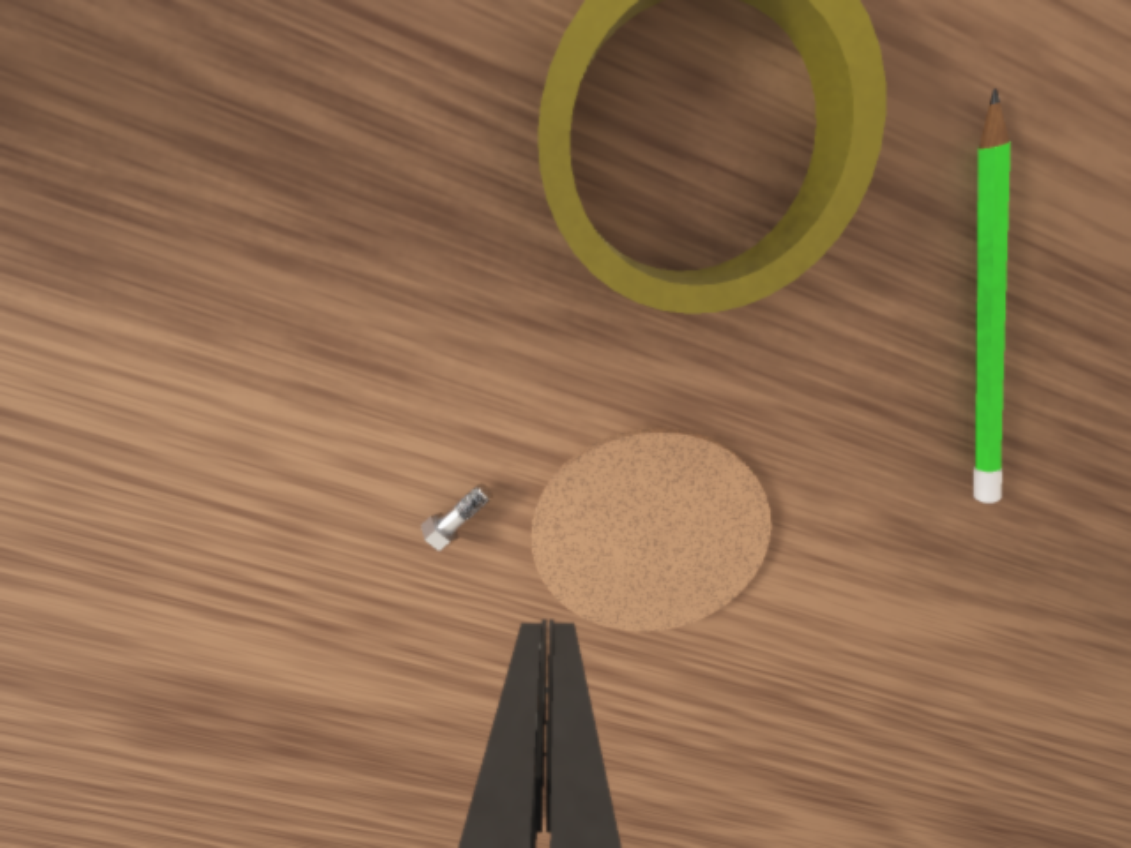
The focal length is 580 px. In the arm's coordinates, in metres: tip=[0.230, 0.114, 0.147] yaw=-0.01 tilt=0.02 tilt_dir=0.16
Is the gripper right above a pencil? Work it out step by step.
Pencil: at (990, 299)
Going straight down, the gripper lands at: (549, 464)
Gap right in the image ≈ 0.146 m
Gap up in the image ≈ 0.065 m
Image right, in the arm's axes = (cos(yaw), sin(yaw)) = (cos(-0.01), sin(-0.01)) = (1.000, -0.010)
Image up, in the arm's axes = (-sin(yaw), cos(yaw)) = (0.010, 1.000)
Move = gap right × image right + gap up × image up = 0.146 × (1.000, -0.010) + 0.065 × (0.010, 1.000) = (0.147, 0.064) m
Target = tip + move = (0.230, 0.114) + (0.147, 0.064) = (0.377, 0.178) m
Distance to move = √(0.147² + 0.064²) = 0.160 m
Lined up (within 0.02 m)? 0.160 ≥ 0.02, so no
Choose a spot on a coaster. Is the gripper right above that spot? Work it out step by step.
Coaster: at (651, 529)
Going straight down, the gripper lands at: (549, 464)
Gap right in the image ≈ 0.040 m
Gap up in the image ≈ -0.028 m
Image right, in the arm's axes = (cos(yaw), sin(yaw)) = (cos(-0.01), sin(-0.01)) = (1.000, -0.010)
Image up, in the arm's axes = (-sin(yaw), cos(yaw)) = (0.010, 1.000)
Move = gap right × image right + gap up × image up = 0.040 × (1.000, -0.010) + (-0.028) × (0.010, 1.000) = (0.040, -0.028) m
Target = tip + move = (0.230, 0.114) + (0.040, -0.028) = (0.270, 0.086) m
Distance to move = √(0.040² + (-0.028)²) = 0.049 m
Lined up (within 0.02 m)? 0.049 ≥ 0.02, so no
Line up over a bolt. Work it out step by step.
Bolt: at (447, 522)
Going straight down, the gripper lands at: (549, 464)
Gap right in the image ≈ -0.039 m
Gap up in the image ≈ -0.019 m
Image right, in the arm's axes = (cos(yaw), sin(yaw)) = (cos(-0.01), sin(-0.01)) = (1.000, -0.010)
Image up, in the arm's axes = (-sin(yaw), cos(yaw)) = (0.010, 1.000)
Move = gap right × image right + gap up × image up = -0.039 × (1.000, -0.010) + (-0.019) × (0.010, 1.000) = (-0.039, -0.019) m
Target = tip + move = (0.230, 0.114) + (-0.039, -0.019) = (0.191, 0.095) m
Distance to move = √((-0.039)² + (-0.019)²) = 0.043 m
Lined up before moving (within 0.02 m)? 0.043 ≥ 0.02, so no
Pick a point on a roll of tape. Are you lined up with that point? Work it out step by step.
Roll of tape: at (822, 193)
Going straight down, the gripper lands at: (549, 464)
Gap right in the image ≈ 0.080 m
Gap up in the image ≈ 0.098 m
Image right, in the arm's axes = (cos(yaw), sin(yaw)) = (cos(-0.01), sin(-0.01)) = (1.000, -0.010)
Image up, in the arm's axes = (-sin(yaw), cos(yaw)) = (0.010, 1.000)
Move = gap right × image right + gap up × image up = 0.080 × (1.000, -0.010) + 0.098 × (0.010, 1.000) = (0.081, 0.097) m
Target = tip + move = (0.230, 0.114) + (0.081, 0.097) = (0.311, 0.211) m
Distance to move = √(0.081² + 0.097²) = 0.126 m
Lined up (within 0.02 m)? 0.126 ≥ 0.02, so no
